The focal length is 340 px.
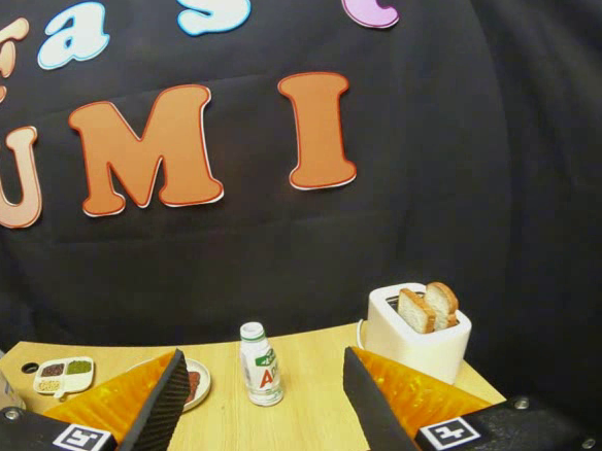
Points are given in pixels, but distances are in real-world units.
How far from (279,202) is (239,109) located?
0.257m

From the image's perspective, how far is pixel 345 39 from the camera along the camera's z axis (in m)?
0.686

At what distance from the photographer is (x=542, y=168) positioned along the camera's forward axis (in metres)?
0.673

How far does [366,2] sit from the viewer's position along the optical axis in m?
0.668

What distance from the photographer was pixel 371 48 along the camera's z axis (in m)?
0.697

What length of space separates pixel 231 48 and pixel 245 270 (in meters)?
0.603

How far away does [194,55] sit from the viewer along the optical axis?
2.119 ft

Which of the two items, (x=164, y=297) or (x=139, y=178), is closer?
(x=139, y=178)

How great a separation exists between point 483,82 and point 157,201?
94.3 centimetres

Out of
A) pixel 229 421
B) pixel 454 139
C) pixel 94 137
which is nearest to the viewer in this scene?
pixel 229 421

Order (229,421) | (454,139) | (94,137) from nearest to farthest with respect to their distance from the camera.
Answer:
1. (229,421)
2. (94,137)
3. (454,139)

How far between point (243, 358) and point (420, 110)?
72.9cm

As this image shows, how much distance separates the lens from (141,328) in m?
0.828

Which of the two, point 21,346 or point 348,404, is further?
point 21,346

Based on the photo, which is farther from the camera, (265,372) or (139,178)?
(139,178)

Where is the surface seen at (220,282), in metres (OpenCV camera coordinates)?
(-0.197, 0.163, 0.795)

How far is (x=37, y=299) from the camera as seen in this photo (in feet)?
2.535

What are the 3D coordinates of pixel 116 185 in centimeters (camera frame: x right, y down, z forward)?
(-44.0, -10.5, 70.6)

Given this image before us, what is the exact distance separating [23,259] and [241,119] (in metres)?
0.793

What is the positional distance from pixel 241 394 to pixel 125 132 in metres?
0.692

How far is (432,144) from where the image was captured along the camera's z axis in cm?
76.6

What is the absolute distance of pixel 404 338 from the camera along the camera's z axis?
18.05 inches

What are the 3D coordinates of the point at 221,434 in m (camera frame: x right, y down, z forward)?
(-0.118, 0.400, 0.442)
